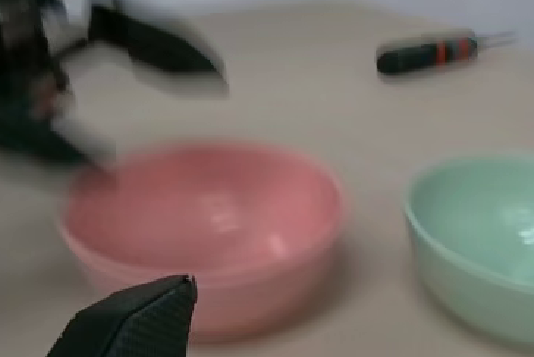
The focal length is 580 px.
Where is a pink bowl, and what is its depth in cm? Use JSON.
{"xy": [206, 218], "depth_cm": 33.1}
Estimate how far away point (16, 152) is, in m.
0.222
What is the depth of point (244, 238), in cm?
32.9
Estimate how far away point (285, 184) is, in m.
0.324
